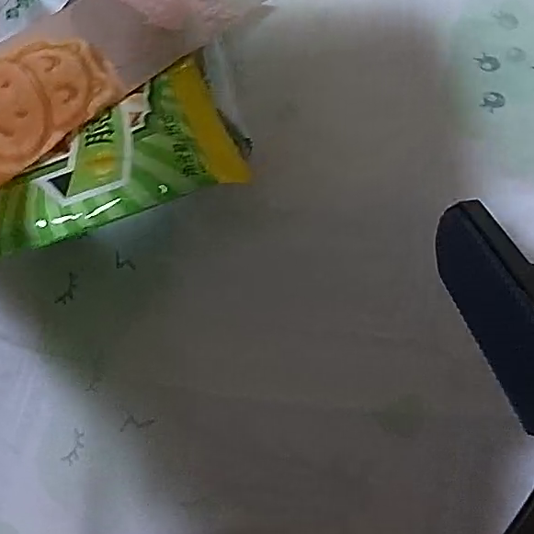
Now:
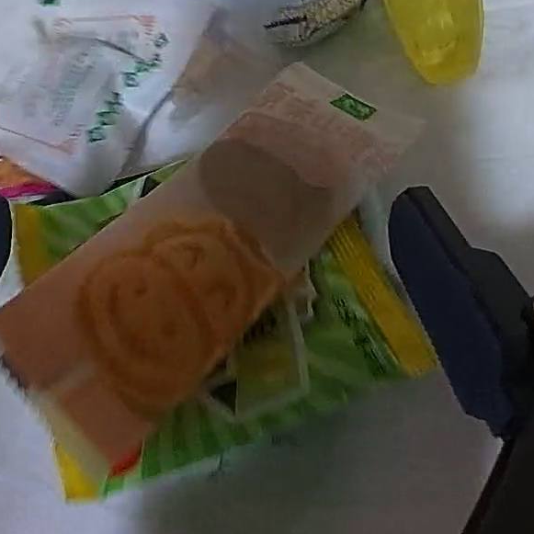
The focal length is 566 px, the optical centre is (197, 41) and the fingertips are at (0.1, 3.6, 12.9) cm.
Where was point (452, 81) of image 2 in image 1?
out of view
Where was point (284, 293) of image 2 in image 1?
[119, 103]
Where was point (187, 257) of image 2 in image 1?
[46, 64]
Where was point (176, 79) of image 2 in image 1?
out of view
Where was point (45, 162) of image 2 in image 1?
out of view
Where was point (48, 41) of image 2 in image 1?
out of view
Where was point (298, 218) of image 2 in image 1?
[140, 46]
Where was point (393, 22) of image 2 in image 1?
out of view
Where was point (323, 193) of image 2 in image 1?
[165, 32]
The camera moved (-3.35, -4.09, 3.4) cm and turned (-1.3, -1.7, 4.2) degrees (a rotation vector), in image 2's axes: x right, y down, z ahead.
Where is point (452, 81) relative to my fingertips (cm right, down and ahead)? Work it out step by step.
Match in image 1: out of view, so can't triangulate
Depth by eye ≈ 16.6 cm
Right of the camera ≈ 8.1 cm
Down from the camera ≈ 1.3 cm
From the fingertips = (right, down, depth) - fingertips = (8.1, 1.3, 16.6) - (0.1, 3.6, 12.9) = (8.0, -2.3, 3.7) cm
Between the fingers? no
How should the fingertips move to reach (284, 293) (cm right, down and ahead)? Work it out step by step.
Match in image 1: (119, 103)
Lens distortion: too large to triangulate
Depth by eye ≈ 11.6 cm
Right of the camera ≈ 1.9 cm
Down from the camera ≈ 5.6 cm
From the fingertips = (right, down, depth) - fingertips = (1.9, 5.6, 11.6) - (0.1, 3.6, 12.9) = (1.8, 2.0, -1.3) cm
Between the fingers? maybe
